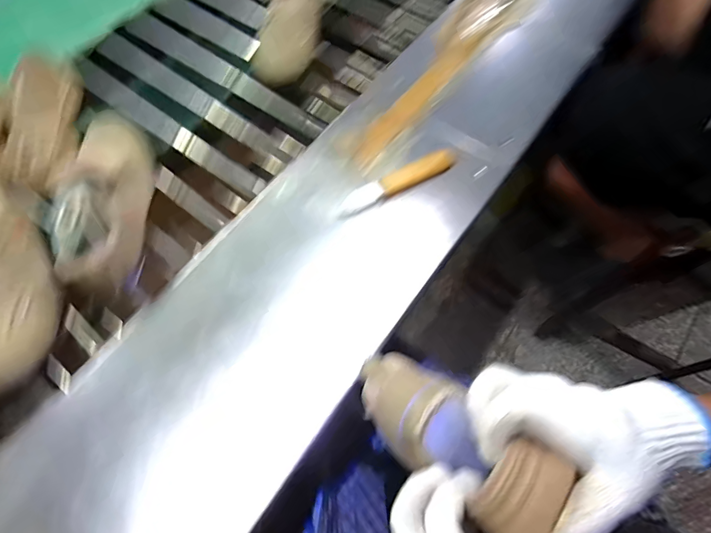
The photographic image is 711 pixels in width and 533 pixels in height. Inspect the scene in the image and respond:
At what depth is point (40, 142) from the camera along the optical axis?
552 millimetres

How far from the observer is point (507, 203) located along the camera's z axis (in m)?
1.198

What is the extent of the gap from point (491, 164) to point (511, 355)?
0.769 meters

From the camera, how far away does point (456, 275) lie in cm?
121.6

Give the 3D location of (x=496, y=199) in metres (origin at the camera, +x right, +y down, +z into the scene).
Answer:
(0.405, -0.196, 1.206)

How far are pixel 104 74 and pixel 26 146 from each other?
182mm

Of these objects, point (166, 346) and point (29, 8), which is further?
point (29, 8)

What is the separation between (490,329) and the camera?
117.7 centimetres

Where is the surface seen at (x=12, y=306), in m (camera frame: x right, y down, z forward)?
(-0.375, 0.044, 0.411)

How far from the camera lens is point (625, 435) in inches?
11.75

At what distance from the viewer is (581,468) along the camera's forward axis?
29.4 centimetres

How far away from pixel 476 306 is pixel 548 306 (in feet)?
0.716

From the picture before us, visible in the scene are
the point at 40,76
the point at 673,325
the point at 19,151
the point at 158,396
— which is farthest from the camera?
the point at 673,325

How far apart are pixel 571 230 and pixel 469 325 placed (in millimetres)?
373

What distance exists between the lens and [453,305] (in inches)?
47.15

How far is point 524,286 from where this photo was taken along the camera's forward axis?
125.1 centimetres

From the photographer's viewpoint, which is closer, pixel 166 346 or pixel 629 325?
pixel 166 346

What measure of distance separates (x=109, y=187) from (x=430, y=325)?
3.017 ft

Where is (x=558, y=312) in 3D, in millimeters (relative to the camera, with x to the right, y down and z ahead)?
(585, 133, 1221)

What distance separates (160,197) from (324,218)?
24.3 cm

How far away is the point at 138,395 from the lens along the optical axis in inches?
16.50

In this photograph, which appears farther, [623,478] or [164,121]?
[164,121]

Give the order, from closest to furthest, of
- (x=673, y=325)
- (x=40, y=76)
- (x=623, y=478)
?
(x=623, y=478) < (x=40, y=76) < (x=673, y=325)
